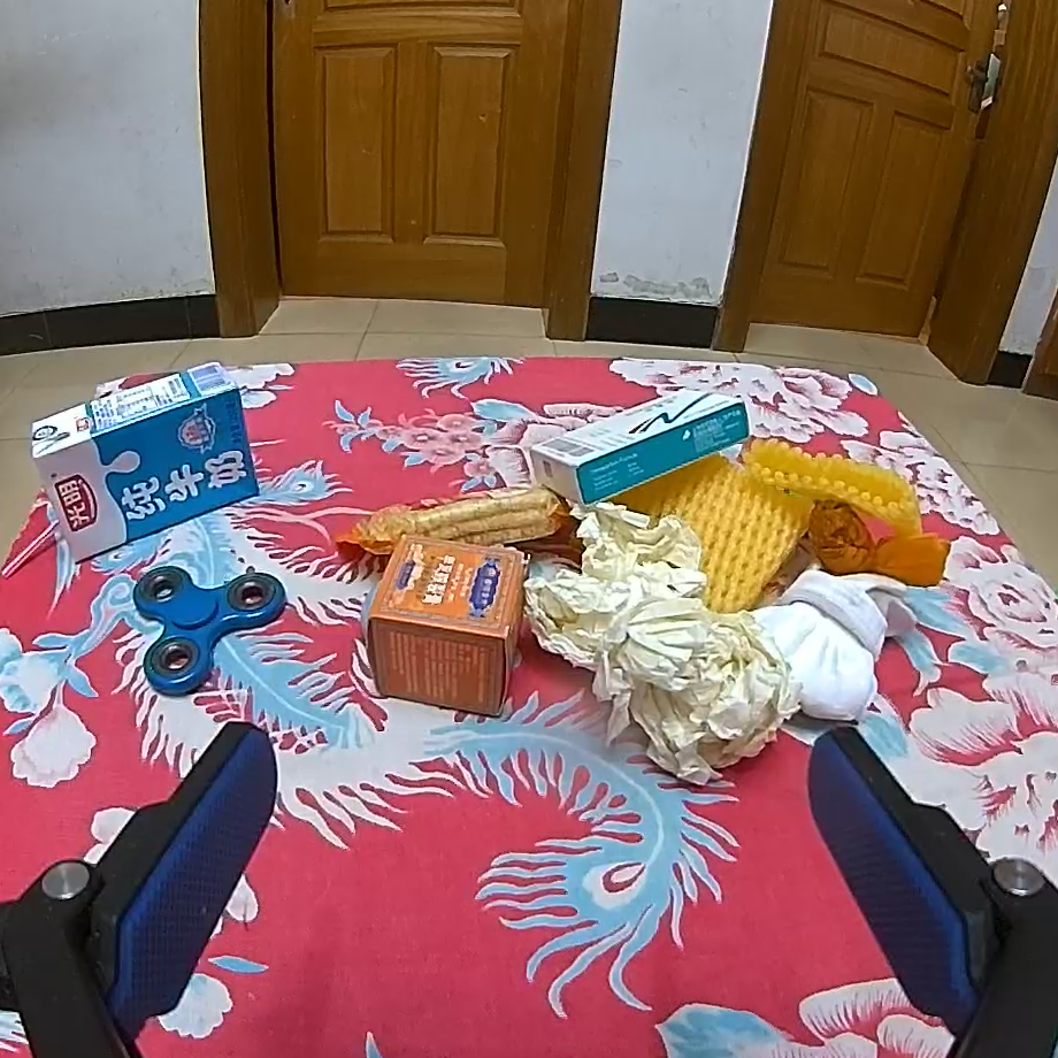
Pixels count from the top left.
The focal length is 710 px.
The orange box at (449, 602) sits 23.8 centimeters from the camera.
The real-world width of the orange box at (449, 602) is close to 5.1 centimeters.
